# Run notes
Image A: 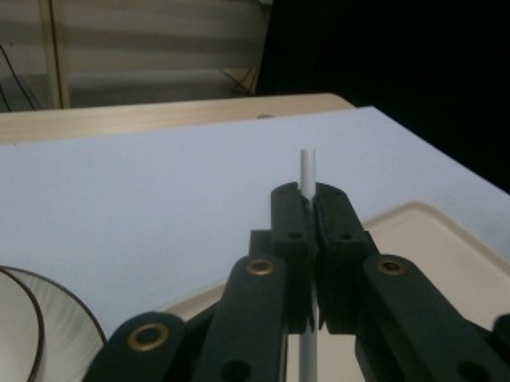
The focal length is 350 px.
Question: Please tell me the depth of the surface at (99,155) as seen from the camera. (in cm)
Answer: Approx. 37.0 centimetres.

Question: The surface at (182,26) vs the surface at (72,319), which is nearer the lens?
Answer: The surface at (72,319).

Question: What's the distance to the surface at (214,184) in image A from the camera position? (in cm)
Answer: Approx. 37.9 centimetres.

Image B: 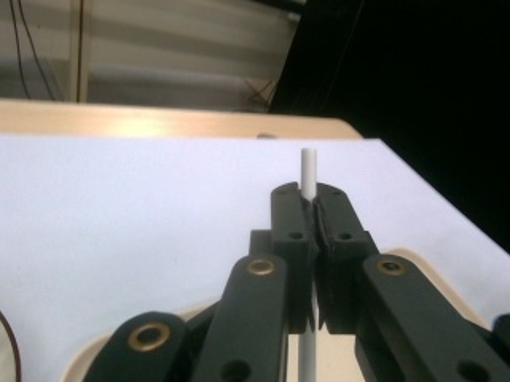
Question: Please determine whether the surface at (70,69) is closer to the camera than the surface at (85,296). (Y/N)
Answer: N.

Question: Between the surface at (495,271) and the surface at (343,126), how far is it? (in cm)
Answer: Approx. 39.3 centimetres.

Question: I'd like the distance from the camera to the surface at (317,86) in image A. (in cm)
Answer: Approx. 149.9 centimetres.

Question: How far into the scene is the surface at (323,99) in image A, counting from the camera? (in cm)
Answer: Approx. 72.0 centimetres.

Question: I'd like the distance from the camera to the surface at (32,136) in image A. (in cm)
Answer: Approx. 40.1 centimetres.

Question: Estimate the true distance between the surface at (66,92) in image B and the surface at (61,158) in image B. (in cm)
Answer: Approx. 130.4 centimetres.

